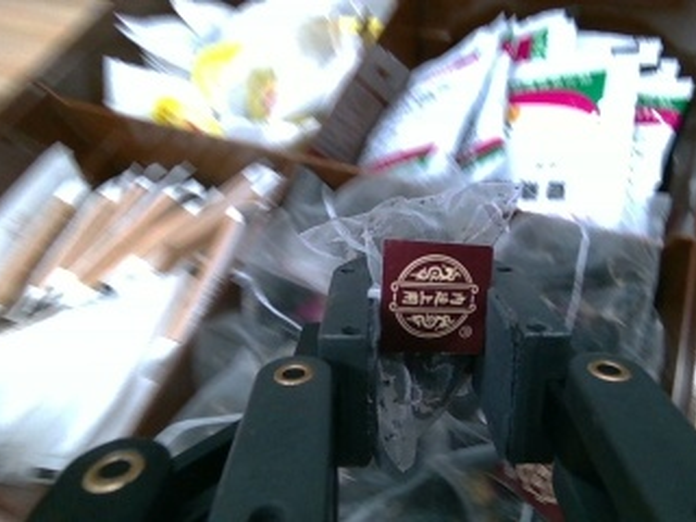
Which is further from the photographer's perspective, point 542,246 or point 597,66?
point 597,66

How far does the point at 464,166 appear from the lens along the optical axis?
156mm

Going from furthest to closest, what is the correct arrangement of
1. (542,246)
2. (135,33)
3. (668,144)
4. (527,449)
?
(135,33), (668,144), (542,246), (527,449)

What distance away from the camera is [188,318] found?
5.65 inches

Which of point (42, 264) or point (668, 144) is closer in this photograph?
point (668, 144)

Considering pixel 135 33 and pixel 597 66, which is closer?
pixel 597 66

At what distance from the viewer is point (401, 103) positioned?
0.694ft

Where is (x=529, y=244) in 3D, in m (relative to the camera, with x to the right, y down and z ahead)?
(0.051, -0.005, 0.128)

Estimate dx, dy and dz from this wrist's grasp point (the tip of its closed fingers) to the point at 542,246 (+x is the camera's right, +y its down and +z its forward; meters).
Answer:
(0.039, -0.011, 0.020)

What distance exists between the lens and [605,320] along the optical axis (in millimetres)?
123

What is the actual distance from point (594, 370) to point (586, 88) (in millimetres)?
136

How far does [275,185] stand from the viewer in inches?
6.44

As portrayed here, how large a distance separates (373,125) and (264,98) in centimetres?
4.9

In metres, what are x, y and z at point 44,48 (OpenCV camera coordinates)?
(-0.206, -0.145, 0.336)

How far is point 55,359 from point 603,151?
0.19 m

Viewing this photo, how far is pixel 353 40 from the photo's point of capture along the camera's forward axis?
193 mm

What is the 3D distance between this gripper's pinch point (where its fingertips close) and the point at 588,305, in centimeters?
5.2

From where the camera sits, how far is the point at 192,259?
0.15m

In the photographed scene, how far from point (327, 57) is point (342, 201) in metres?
0.10

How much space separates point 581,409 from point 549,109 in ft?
0.45

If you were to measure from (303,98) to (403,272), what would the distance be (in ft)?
0.42

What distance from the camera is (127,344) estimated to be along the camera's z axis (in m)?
0.14

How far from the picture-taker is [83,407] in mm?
138

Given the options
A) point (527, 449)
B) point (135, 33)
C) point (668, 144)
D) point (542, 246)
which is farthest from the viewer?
point (135, 33)

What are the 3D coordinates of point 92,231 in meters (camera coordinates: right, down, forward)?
(-0.097, -0.011, 0.187)

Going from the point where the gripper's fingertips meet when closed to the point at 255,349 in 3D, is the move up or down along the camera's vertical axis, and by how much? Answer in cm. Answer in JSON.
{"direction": "down", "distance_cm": 2.0}

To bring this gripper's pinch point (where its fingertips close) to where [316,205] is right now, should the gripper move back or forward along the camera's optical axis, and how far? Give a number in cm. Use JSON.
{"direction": "forward", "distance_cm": 4.4}
